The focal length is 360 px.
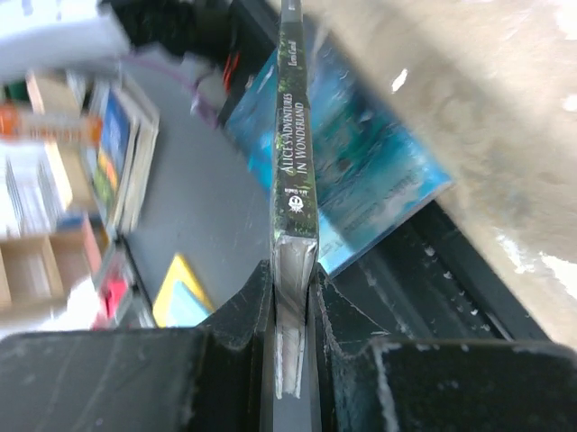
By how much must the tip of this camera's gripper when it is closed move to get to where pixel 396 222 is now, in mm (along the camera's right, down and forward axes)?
(85, -17, 144)

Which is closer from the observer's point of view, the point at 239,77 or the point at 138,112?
the point at 239,77

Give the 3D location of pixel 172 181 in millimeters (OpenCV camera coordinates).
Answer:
(-200, -66, 576)

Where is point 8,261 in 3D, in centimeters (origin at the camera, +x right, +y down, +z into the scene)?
(-159.6, 22.2, 194.6)

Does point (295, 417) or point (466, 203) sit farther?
point (295, 417)

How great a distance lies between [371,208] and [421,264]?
0.212 feet

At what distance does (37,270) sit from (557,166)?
2.442m

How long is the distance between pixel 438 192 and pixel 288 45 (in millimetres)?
164

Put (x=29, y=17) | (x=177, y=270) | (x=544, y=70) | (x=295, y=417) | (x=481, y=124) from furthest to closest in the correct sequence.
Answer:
(x=177, y=270), (x=295, y=417), (x=29, y=17), (x=481, y=124), (x=544, y=70)

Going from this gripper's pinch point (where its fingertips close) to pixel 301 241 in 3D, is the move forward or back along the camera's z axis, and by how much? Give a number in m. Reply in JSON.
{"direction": "back", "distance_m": 0.035}

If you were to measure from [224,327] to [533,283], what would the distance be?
25.3 cm

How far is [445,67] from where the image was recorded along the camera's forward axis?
27.5 centimetres

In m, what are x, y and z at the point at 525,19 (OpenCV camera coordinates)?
(0.155, -0.137, 0.237)

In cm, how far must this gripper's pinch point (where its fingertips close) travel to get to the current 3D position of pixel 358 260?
20.4

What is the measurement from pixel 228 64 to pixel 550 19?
0.324 metres

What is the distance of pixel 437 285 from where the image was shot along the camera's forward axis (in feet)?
0.965

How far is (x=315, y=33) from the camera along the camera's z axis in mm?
338

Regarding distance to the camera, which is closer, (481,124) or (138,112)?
(481,124)

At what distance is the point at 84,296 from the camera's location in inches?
33.26

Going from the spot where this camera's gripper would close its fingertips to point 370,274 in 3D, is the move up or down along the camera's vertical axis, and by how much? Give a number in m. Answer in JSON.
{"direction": "down", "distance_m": 0.033}

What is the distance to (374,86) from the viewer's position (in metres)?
0.318

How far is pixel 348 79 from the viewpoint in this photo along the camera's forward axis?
30.8cm

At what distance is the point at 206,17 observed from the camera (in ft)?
1.241

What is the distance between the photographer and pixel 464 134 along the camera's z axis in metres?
0.270

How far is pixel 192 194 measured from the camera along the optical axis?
0.539 m

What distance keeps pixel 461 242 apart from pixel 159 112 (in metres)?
0.510

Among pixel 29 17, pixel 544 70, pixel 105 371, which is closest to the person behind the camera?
pixel 105 371
